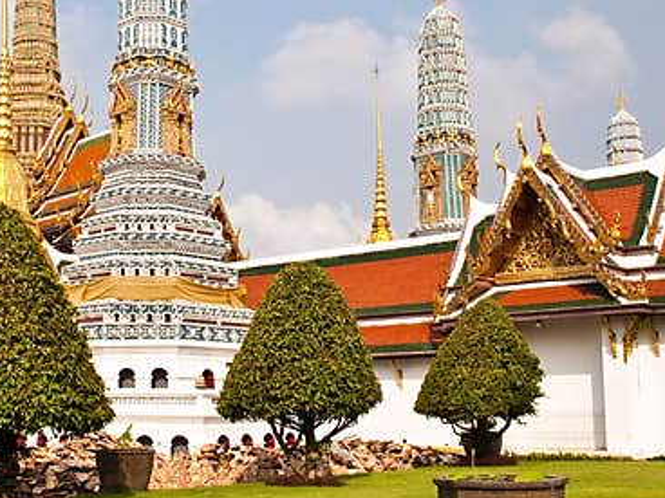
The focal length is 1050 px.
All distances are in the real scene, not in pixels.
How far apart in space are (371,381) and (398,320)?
11098 mm

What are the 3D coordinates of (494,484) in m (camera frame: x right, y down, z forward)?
(1.35, 2.00, 9.04)

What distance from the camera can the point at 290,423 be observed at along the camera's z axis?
19447 millimetres

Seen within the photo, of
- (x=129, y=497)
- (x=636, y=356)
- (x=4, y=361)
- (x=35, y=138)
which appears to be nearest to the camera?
(x=4, y=361)

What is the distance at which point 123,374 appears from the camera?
27.4 metres

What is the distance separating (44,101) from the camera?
51.9 m

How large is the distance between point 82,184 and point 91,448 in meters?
26.2

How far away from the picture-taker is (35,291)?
48.2ft

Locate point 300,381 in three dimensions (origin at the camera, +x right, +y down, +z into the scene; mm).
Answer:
(-577, 2349, 18564)

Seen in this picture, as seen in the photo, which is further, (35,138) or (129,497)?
(35,138)

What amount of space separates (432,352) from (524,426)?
3167mm

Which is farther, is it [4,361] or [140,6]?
[140,6]

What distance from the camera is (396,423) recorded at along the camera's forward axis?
29.8 metres

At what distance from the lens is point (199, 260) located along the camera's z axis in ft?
98.8

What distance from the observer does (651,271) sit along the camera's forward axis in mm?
26081

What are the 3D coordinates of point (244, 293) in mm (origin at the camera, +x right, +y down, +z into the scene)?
(-2925, 1468, 34614)

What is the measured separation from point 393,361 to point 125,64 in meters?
12.1

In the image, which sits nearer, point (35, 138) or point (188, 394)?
point (188, 394)

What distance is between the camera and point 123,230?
2970 centimetres

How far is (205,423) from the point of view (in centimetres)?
2742

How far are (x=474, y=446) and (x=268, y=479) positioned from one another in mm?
4485

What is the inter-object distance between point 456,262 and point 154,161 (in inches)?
362

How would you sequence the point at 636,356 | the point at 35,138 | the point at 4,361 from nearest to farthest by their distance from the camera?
1. the point at 4,361
2. the point at 636,356
3. the point at 35,138
